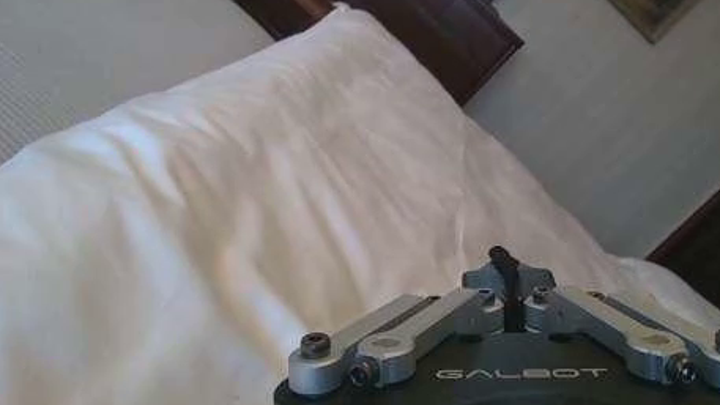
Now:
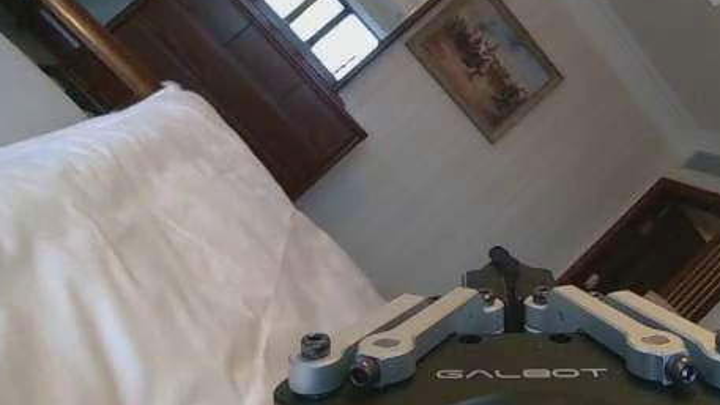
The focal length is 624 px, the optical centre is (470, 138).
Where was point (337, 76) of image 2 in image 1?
out of view
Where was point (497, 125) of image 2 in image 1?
[657, 23]
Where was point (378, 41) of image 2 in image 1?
out of view
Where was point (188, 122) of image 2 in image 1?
[362, 37]
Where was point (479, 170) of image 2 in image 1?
[640, 73]
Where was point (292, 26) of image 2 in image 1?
out of view
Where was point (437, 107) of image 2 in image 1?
[592, 10]
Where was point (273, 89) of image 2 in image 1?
[429, 3]
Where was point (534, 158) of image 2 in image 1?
[699, 56]
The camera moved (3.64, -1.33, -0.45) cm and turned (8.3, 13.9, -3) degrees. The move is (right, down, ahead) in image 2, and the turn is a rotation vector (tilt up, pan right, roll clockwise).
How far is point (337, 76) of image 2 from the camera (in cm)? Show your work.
Same point in image 1: out of view, so can't triangulate
Depth ~ 345.5 cm
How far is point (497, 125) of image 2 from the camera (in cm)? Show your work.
Same point in image 1: (657, 23)
Lens distortion: small
Corrected for the turn = (657, 23) rotated by (-8.3, -13.9, 3) degrees = (502, 123)
Disparity in x = 502 - 497 = 5 px, too small to triangulate
Depth ~ 376.3 cm
